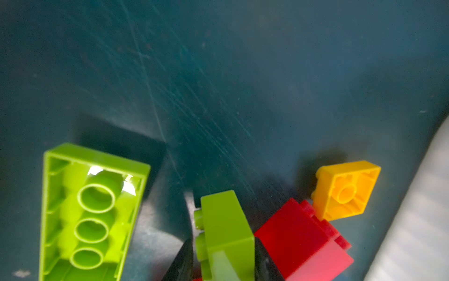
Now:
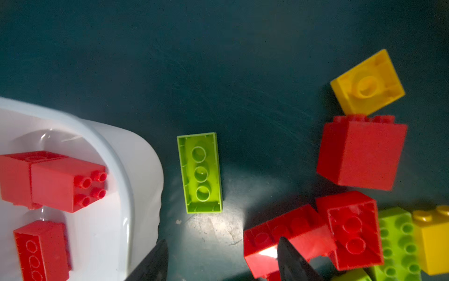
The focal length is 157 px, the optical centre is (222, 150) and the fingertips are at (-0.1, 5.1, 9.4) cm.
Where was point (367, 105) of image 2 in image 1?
[334, 209]
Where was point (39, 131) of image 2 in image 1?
out of view
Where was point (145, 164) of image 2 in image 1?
out of view
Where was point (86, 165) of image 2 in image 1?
out of view
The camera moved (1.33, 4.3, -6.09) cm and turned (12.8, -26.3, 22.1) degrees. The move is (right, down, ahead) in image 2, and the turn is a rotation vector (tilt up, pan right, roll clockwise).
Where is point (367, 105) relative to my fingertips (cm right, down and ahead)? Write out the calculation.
Same point in image 1: (334, 209)
Lens distortion: small
With the camera's turn undone = (334, 209) rotated by (-12.8, 26.3, -22.1) degrees = (601, 205)
Parallax in x = 601 − 367 = 234 px
Pixels from centre = 601 − 222 = 379 px
Depth = (focal length × move right − pixels from centre × move ahead) / parallax = (157 × 1.33 − 379 × (-6.09)) / 234 = (208.81 − (-2308.11)) / 234 = 2516.92 / 234 = 10.8 cm
Right of the camera ≈ 10.0 cm
Down from the camera ≈ -2.9 cm
From the fingertips = (right, down, depth) − fingertips = (10.0, -2.9, 10.8) − (-0.1, 5.1, 9.4) = (10.1, -8.0, 1.4) cm
Between the fingers? no
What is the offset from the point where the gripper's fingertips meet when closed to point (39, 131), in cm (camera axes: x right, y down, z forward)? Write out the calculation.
Same point in image 1: out of view, so can't triangulate
Depth ≈ 15.5 cm
Right of the camera = (x − centre x) × depth / focal length = (39 − 222) × 15.5 / 157 = -18.1 cm
Down from the camera = (y − centre y) × depth / focal length = (131 − 150) × 15.5 / 157 = -1.9 cm
From the fingertips = (right, down, depth) − fingertips = (-18.1, -1.9, 15.5) − (-0.1, 5.1, 9.4) = (-18.0, -7.0, 6.1) cm
Between the fingers? no
